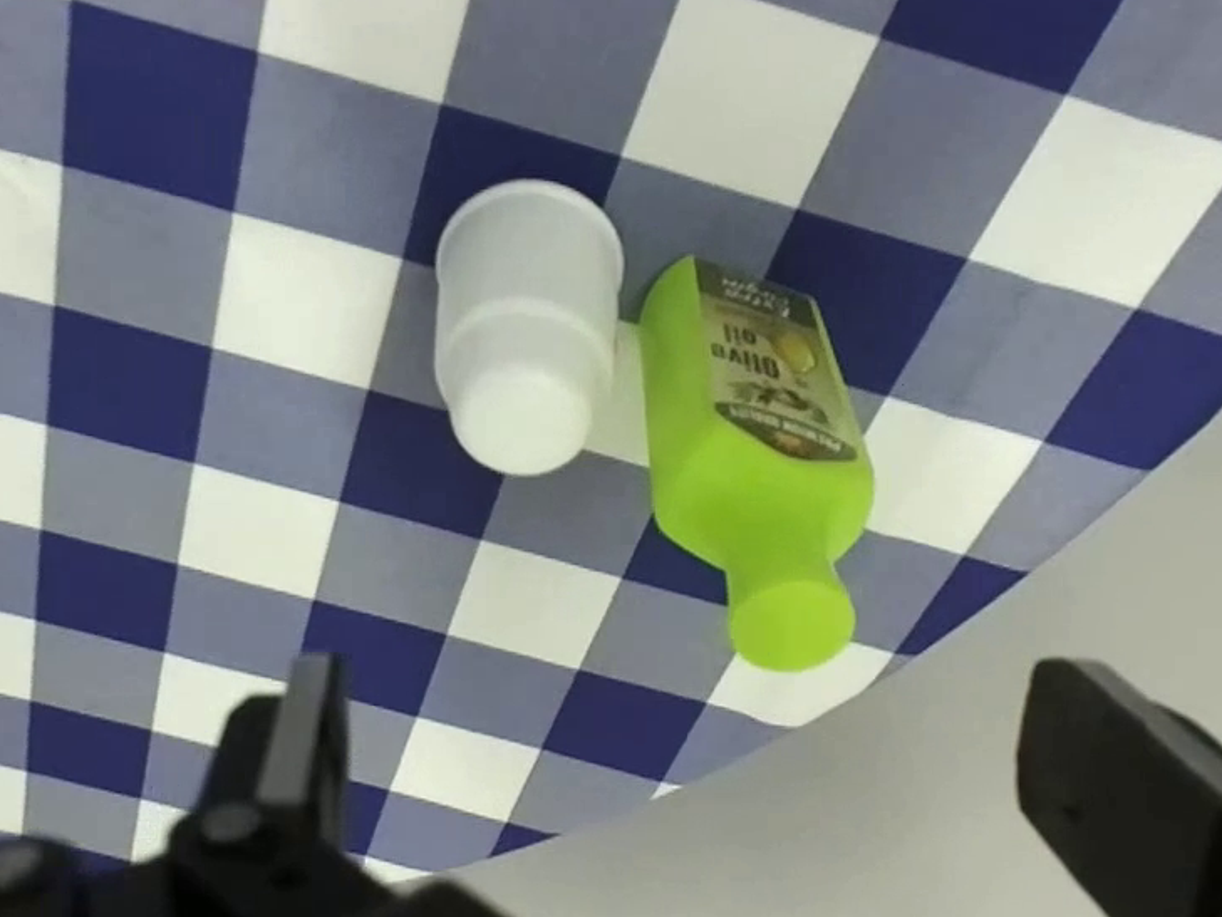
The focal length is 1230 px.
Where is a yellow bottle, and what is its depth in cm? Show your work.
Location: (756, 460)
Endpoints: (650, 475), (866, 450)
Apparent size = √((866 - 650)² + (475 - 450)²) = 217 px
Real size ≈ 4.0 cm
Distance = focal length × real size / apparent size = 1230 × 4.0 / 217 = 22.7 cm
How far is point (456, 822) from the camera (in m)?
0.44
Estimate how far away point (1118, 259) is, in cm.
28.6
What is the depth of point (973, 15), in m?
0.26
